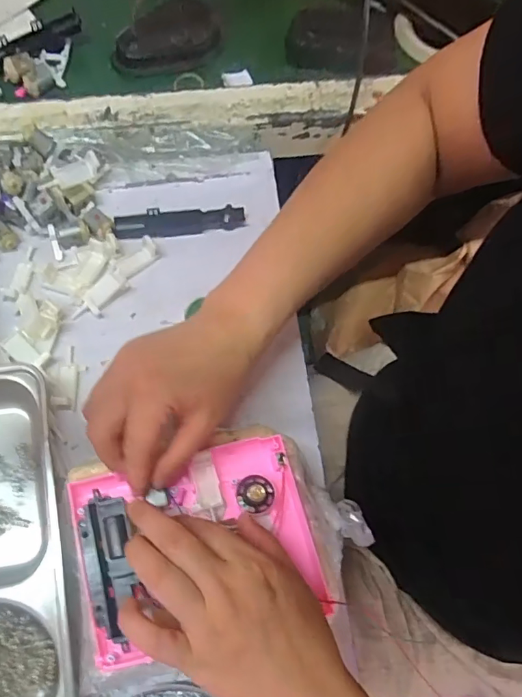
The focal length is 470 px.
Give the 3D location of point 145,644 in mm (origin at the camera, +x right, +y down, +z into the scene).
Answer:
(-61, 159, 214)

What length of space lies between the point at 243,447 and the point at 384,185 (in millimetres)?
201

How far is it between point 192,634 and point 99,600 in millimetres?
84

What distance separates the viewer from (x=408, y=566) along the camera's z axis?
0.38 meters

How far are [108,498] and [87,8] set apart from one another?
52.2cm

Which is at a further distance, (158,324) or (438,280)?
(438,280)

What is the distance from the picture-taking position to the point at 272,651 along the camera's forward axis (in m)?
0.23

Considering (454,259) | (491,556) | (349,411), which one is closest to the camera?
(491,556)

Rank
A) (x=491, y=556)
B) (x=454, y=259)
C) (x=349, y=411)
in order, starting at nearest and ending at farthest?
(x=491, y=556)
(x=349, y=411)
(x=454, y=259)

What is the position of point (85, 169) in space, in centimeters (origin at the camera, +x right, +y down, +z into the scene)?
(-16.8, -15.5, 45.2)

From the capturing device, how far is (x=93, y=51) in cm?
54.0

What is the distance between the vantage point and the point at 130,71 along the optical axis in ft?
1.76

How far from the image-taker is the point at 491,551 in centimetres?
37.6

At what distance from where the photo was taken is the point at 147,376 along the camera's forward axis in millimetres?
274

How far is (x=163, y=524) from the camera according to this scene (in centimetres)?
25.4

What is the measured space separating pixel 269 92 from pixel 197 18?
123mm

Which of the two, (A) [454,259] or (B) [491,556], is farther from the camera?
(A) [454,259]

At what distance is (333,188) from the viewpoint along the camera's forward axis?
1.177 feet

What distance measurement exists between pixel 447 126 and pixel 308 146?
0.21 meters

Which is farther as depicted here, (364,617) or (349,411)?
(349,411)

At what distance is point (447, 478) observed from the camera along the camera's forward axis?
0.42 m

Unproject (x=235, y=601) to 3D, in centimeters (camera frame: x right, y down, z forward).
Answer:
(-1.4, 14.0, 23.2)

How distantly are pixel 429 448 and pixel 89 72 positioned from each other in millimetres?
503
